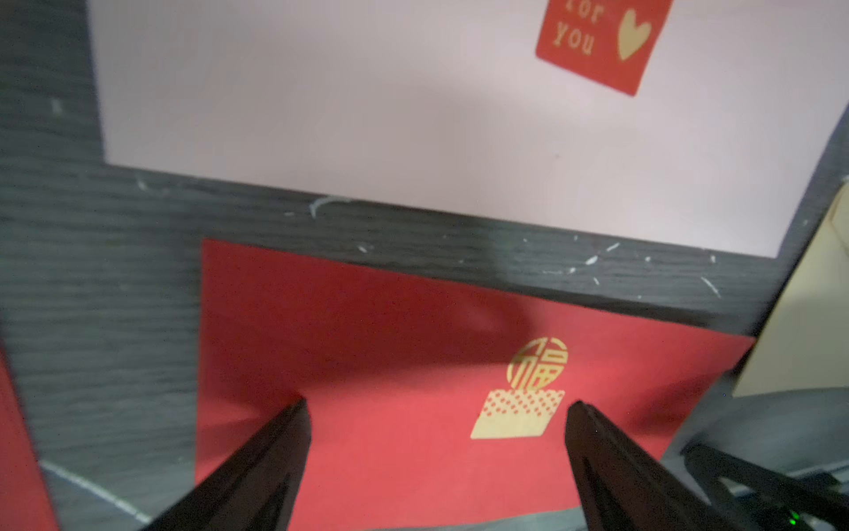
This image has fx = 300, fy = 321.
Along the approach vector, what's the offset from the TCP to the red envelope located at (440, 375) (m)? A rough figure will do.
around 0.01 m
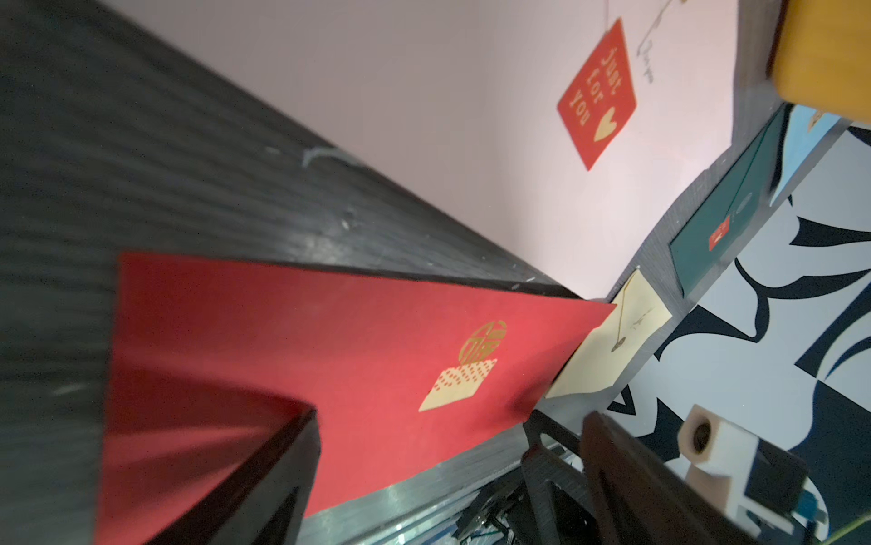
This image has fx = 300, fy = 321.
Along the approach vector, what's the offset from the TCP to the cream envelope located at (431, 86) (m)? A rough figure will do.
around 0.01 m
